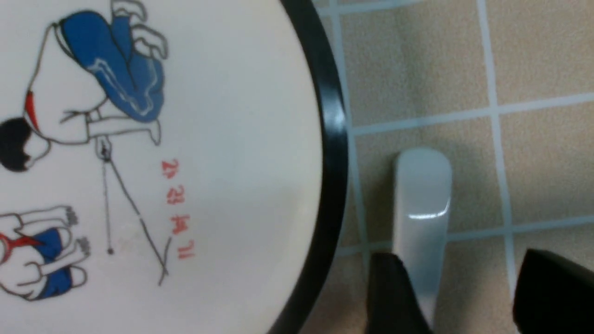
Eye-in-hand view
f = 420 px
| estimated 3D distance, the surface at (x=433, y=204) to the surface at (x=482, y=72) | 4.6 cm. |
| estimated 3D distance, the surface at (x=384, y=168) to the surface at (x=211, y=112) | 6.1 cm. |
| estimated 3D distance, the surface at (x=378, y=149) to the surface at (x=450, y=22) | 4.7 cm. |
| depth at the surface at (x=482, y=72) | 13.8 cm. |
